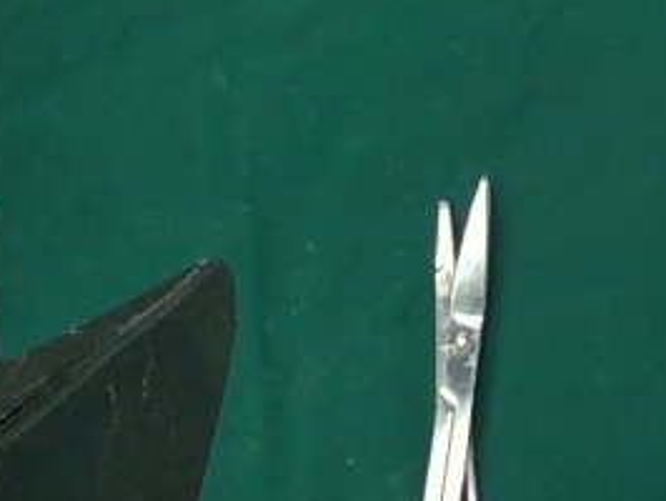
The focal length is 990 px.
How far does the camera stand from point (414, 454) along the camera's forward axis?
11.69 inches

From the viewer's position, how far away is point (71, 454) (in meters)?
0.10

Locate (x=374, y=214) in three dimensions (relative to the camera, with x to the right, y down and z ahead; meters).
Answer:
(0.013, -0.011, 0.304)

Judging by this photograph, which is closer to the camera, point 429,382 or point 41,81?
point 429,382

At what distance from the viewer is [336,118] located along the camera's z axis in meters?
0.31

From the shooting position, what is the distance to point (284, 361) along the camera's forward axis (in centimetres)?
31.6

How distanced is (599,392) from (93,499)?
0.628 feet

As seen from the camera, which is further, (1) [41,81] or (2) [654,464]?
(1) [41,81]

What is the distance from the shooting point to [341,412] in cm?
30.7

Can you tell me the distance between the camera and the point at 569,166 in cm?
27.7

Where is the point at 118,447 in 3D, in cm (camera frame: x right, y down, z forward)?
(-2.3, 2.1, 11.5)

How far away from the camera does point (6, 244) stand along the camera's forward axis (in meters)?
0.36

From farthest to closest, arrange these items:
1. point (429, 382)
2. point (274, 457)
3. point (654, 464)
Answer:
point (274, 457) > point (429, 382) > point (654, 464)

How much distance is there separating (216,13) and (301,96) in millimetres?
42

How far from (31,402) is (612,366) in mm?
203

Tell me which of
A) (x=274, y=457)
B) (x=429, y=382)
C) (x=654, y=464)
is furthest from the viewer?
(x=274, y=457)

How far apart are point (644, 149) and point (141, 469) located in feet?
0.62

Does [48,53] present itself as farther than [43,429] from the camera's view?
Yes

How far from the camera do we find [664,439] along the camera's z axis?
0.27 metres

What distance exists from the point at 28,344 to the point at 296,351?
0.10 meters

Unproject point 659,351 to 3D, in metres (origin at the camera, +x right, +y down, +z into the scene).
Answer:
(0.090, 0.029, 0.266)

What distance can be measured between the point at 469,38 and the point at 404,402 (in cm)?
11.0

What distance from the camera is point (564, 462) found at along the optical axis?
278 mm
